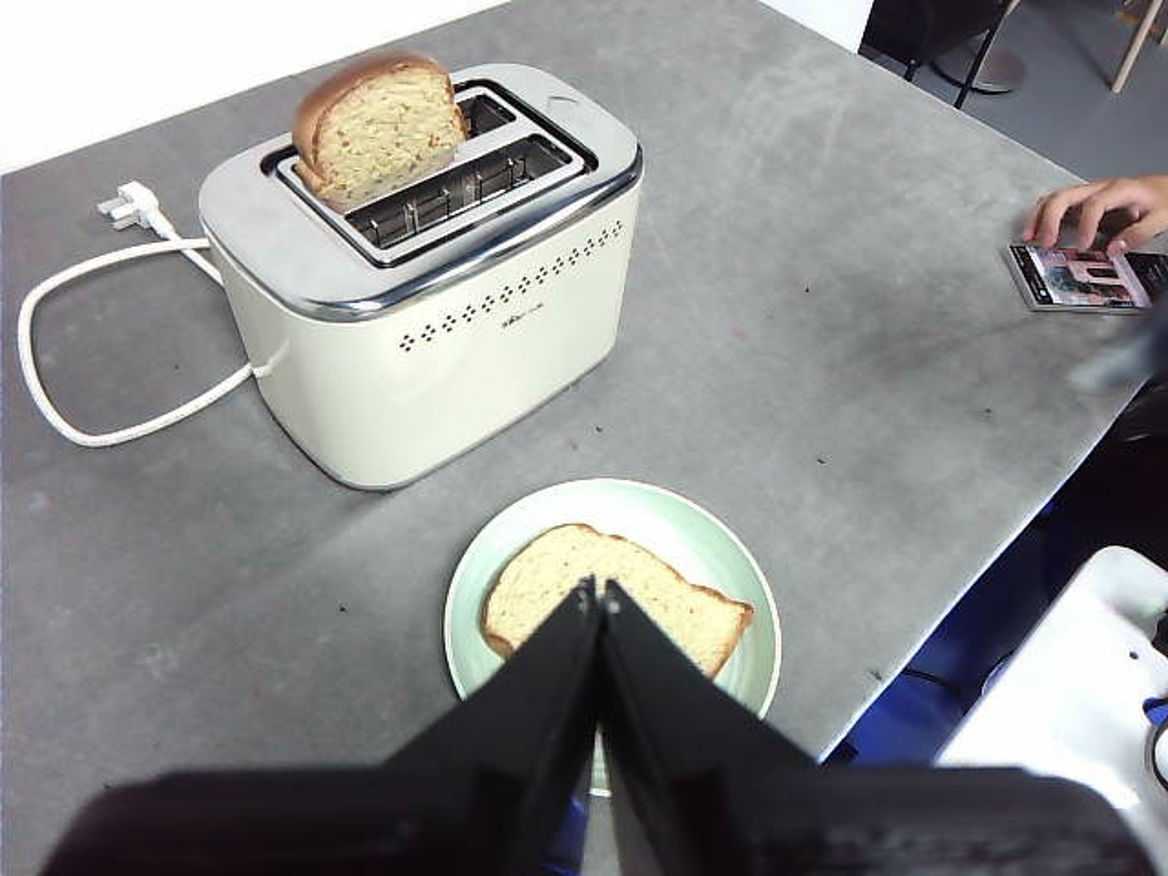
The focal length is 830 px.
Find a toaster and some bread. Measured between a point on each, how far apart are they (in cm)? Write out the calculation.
Toaster: at (411, 320), depth ≈ 43.7 cm
Bread: at (378, 126), depth ≈ 47.4 cm
Offset across the image ≈ 11.8 cm
Depth offset = 47.4 - 43.7 = 3.7 cm
Straight-line distance = sqrt(offset across the image^2 + depth offset^2) = sqrt(11.8^2 + 3.7^2) = 12.4 cm
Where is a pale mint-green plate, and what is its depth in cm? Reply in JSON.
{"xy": [663, 521], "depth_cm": 55.5}
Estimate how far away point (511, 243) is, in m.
0.453
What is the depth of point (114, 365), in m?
0.609
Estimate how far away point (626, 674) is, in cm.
9.8
